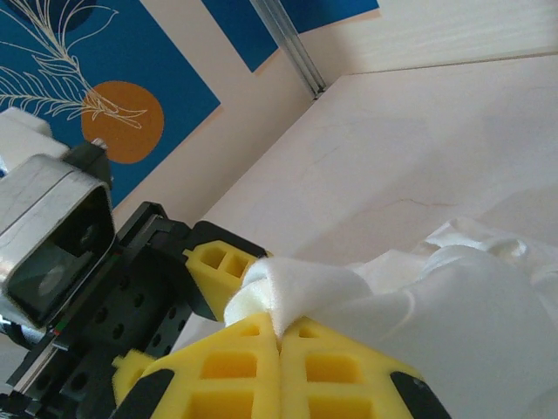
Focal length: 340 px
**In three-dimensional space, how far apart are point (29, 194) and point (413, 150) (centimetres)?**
48.8cm.

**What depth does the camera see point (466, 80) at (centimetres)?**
53.3cm.

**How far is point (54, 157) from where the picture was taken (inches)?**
4.2in.

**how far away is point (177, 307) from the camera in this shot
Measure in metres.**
0.186m.

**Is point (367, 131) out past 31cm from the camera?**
Yes.

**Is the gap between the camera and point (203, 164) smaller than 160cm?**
Yes.

